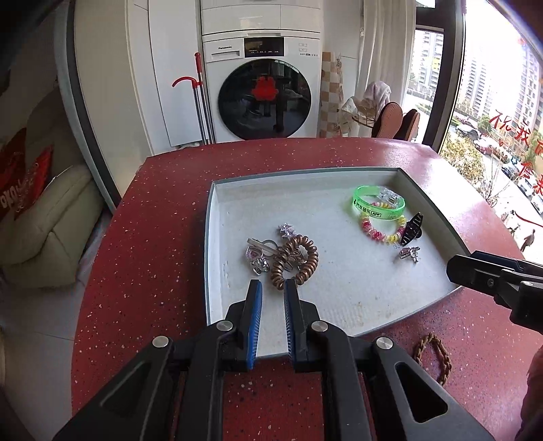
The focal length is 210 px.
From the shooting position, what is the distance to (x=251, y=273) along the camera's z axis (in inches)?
8.05

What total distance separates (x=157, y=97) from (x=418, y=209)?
117.4 centimetres

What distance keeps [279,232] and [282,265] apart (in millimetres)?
51

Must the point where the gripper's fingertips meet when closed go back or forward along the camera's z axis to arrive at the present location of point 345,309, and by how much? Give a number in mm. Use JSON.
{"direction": "forward", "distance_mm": 45}

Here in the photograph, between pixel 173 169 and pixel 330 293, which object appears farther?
pixel 173 169

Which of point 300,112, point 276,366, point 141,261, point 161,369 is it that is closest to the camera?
point 161,369

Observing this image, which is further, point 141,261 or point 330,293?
point 141,261

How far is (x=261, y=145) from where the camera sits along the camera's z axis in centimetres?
40.4

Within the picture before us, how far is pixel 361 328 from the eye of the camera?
162mm

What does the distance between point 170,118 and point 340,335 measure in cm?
122.3

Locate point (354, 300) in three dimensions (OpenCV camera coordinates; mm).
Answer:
(76, 65, 180)

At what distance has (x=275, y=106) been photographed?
975mm

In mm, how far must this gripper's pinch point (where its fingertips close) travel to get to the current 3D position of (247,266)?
84

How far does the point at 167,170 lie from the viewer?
0.356m

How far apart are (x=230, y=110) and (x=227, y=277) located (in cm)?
103.7

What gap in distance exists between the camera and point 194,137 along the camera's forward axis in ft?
3.411

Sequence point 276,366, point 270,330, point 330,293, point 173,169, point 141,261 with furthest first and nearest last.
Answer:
point 173,169 > point 141,261 > point 330,293 > point 270,330 > point 276,366

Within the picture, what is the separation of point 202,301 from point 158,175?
11.02 inches

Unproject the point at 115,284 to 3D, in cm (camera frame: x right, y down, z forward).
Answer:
(-19.2, 6.3, 19.5)

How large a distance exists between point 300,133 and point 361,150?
2.780 feet

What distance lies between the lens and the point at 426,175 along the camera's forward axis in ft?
1.131

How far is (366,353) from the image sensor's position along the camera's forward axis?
6.3cm

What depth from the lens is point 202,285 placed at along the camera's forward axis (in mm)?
199

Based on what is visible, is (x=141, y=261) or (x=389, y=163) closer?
(x=141, y=261)

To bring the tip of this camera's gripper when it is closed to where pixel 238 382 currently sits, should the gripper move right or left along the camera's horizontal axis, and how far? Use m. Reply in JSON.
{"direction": "left", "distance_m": 0.029}

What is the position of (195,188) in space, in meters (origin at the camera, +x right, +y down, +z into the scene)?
(-0.124, -0.069, 0.310)

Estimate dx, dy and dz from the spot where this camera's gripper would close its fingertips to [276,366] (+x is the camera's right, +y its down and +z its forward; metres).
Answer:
(0.003, 0.076, 0.016)
